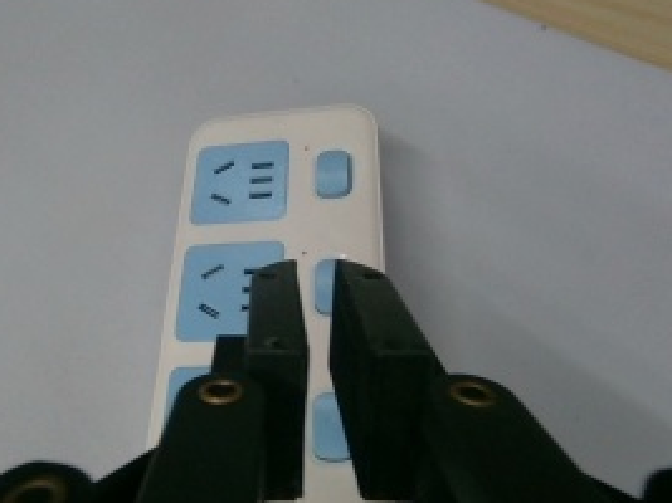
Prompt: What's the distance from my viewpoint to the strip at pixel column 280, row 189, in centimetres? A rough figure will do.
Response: 19

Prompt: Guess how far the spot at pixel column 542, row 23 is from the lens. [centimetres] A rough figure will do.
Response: 25

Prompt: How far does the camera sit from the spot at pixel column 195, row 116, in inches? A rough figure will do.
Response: 10

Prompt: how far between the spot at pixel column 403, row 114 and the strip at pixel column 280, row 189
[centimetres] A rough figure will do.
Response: 8

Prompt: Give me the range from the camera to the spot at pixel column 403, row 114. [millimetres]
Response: 236

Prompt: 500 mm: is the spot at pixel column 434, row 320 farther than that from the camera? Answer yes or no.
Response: no

